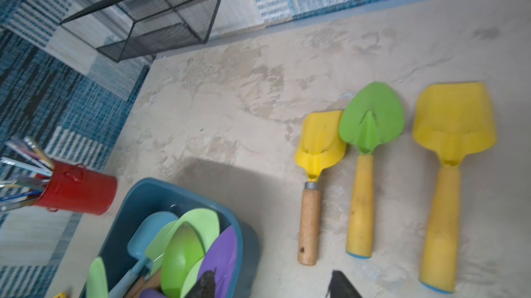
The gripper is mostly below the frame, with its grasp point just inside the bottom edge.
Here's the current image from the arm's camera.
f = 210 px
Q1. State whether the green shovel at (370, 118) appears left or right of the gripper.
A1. Right

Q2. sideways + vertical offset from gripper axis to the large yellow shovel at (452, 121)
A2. Right by 0.175 metres, up by 0.034 metres

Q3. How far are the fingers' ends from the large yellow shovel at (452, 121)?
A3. 0.228 metres

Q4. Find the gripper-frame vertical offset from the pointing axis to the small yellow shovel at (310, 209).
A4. Down by 0.060 metres

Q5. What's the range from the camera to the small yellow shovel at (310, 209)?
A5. 0.242 metres

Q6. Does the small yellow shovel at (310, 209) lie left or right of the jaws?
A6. Right

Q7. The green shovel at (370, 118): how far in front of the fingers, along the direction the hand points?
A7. 0.182 metres

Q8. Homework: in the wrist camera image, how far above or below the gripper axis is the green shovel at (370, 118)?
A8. Up by 0.026 metres

